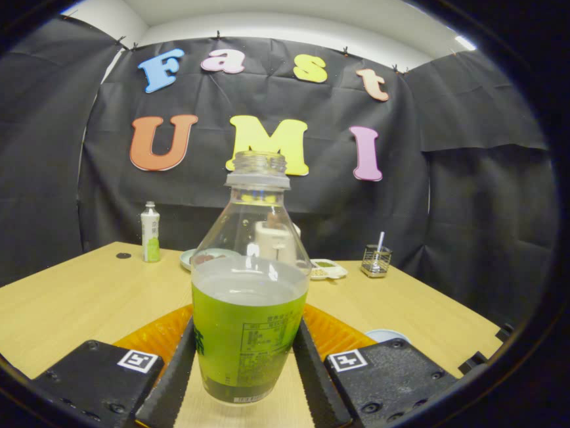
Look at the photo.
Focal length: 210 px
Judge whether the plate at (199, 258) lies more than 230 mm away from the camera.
No

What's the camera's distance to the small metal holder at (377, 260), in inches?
I'd estimate 25.6 in.

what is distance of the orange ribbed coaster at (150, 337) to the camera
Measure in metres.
0.075 m.

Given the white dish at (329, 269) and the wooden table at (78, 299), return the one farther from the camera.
The white dish is further away.

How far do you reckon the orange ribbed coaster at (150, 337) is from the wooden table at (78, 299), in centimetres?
Just about 39.7 cm.

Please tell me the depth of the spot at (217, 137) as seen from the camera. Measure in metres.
0.802 m from the camera.

